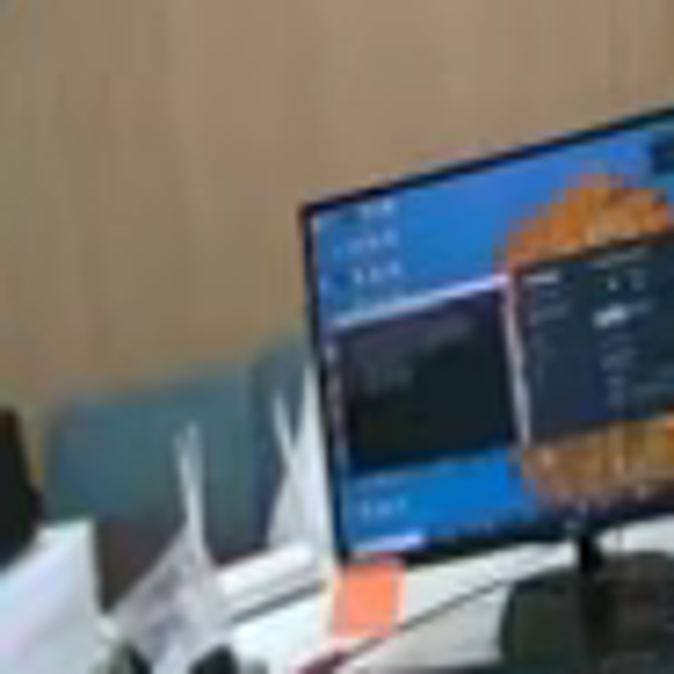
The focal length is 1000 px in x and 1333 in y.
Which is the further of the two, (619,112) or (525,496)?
(619,112)

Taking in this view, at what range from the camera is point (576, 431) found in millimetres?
1078

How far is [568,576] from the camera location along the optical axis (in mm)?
1169

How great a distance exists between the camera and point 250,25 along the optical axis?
2929 millimetres

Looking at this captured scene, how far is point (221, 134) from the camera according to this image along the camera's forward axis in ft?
9.77

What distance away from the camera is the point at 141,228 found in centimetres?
305.5

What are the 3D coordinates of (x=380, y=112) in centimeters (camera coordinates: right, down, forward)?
(12.7, -49.2, 288.2)

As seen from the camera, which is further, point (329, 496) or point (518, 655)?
point (329, 496)

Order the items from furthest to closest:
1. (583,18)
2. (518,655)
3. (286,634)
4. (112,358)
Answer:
(112,358) > (583,18) > (286,634) > (518,655)

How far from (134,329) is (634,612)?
2246mm

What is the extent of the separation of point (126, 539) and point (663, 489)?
183.0cm

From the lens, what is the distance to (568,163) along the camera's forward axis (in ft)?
3.53

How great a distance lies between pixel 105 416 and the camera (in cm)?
281.1

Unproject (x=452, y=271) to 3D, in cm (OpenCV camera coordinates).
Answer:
(13.1, -5.5, 112.2)

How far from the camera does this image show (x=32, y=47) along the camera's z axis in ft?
10.04

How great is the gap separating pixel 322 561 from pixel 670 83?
5.712 feet

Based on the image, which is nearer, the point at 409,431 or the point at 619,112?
the point at 409,431

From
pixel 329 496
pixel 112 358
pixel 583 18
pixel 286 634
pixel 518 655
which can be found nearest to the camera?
pixel 518 655

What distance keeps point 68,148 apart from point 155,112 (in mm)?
275

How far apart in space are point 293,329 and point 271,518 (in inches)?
25.42

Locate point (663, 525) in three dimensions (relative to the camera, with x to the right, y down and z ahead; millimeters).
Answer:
(415, 184, 1248)

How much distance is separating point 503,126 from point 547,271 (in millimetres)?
1796

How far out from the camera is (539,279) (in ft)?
3.57
